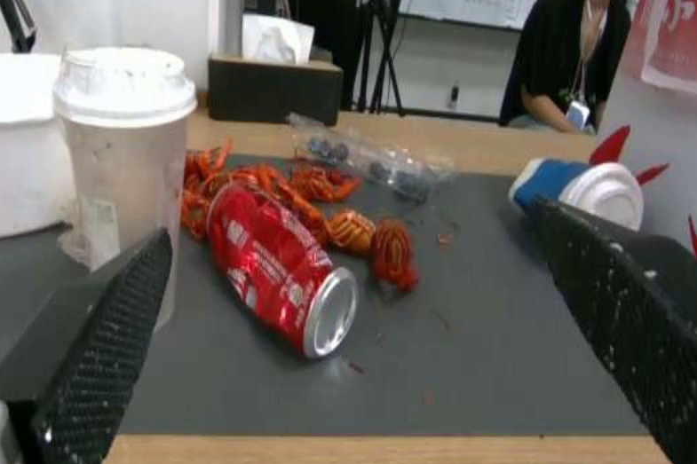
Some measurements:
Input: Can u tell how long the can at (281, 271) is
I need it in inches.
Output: 5.6 in
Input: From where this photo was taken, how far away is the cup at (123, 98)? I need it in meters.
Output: 0.248 m
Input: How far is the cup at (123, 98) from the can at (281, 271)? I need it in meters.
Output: 0.140 m
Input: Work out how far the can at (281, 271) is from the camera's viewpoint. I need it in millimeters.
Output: 319 mm
